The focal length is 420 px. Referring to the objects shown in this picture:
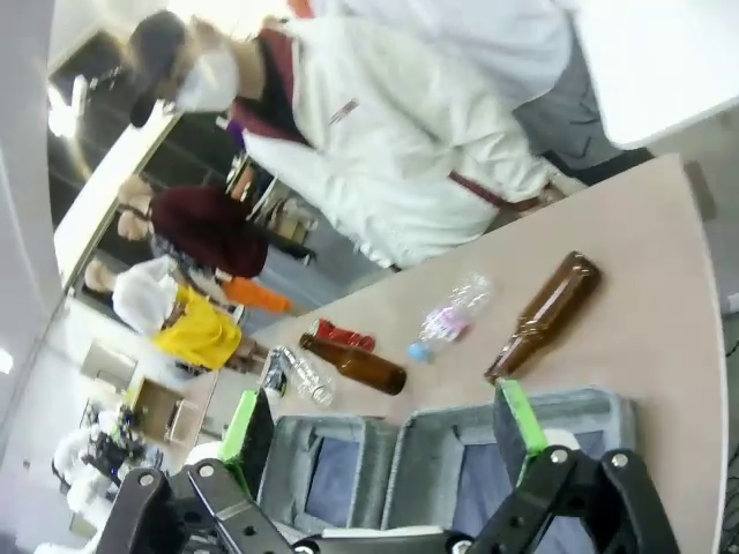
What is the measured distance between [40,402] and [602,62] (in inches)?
223.18

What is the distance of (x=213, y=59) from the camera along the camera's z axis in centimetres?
64.1

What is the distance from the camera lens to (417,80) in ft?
2.181

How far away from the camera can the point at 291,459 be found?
30.08 inches

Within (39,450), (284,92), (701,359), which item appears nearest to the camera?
(701,359)

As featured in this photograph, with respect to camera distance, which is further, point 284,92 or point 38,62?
point 38,62

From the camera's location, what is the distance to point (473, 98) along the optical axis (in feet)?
2.192

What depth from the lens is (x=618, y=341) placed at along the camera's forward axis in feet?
1.382

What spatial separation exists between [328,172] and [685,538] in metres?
0.810

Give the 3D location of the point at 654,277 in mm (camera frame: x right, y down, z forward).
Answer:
(332, -11, 412)

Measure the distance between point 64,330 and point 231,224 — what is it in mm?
3706

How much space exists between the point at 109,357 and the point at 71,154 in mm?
2497

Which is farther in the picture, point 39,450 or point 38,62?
point 39,450

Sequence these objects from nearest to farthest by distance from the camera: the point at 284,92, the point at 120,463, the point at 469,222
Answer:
the point at 284,92 < the point at 469,222 < the point at 120,463

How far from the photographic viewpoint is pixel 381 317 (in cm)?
86.1

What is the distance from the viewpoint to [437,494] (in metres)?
0.506

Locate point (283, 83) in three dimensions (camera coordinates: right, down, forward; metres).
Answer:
(-0.161, -0.379, 0.709)

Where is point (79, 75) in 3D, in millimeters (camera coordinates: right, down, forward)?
(-3522, -2565, 3739)

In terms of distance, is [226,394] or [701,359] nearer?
[701,359]

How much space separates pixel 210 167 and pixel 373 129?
499.2cm

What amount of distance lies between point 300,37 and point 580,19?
2.216 feet

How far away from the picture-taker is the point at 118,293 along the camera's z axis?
2046 mm

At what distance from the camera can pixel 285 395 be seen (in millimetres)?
1060
